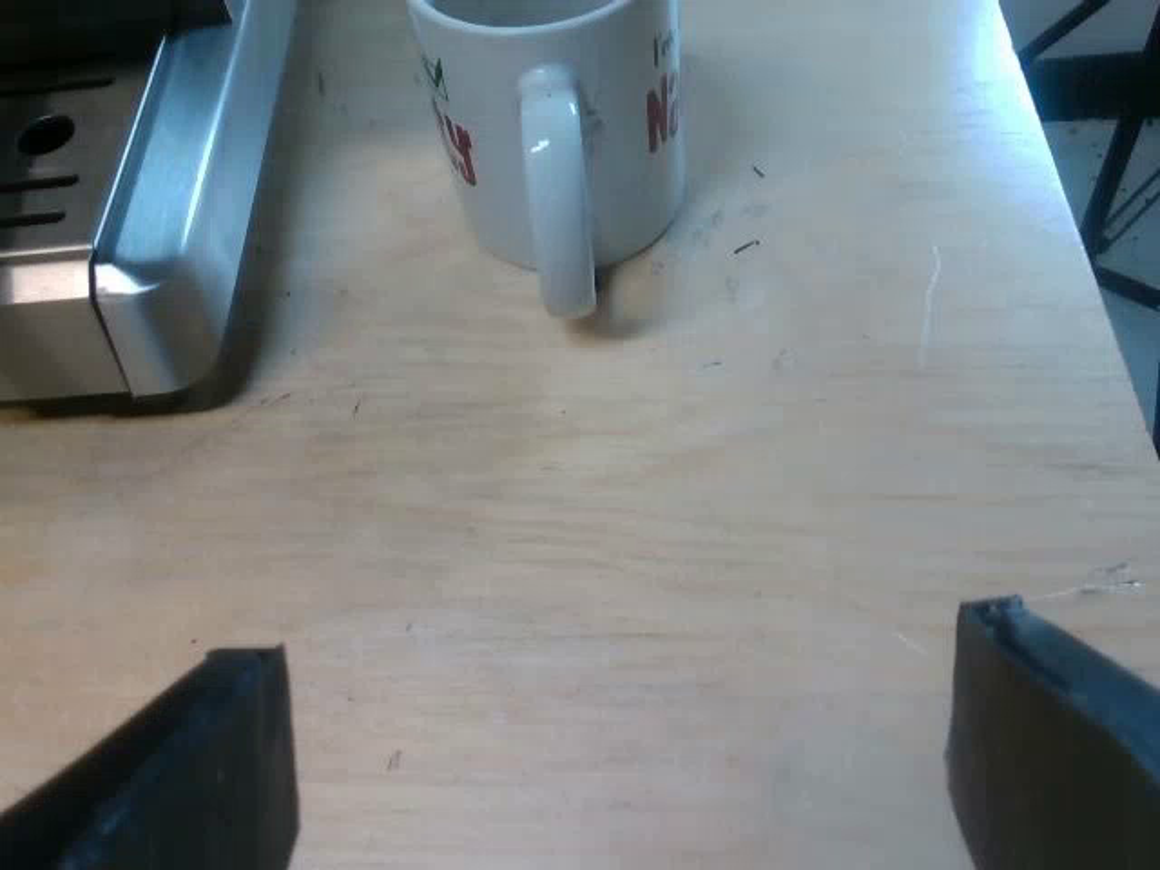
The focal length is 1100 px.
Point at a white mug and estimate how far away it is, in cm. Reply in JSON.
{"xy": [553, 91], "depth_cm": 30.5}
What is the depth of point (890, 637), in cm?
29.3
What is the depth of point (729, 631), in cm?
29.8
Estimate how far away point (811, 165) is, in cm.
39.7
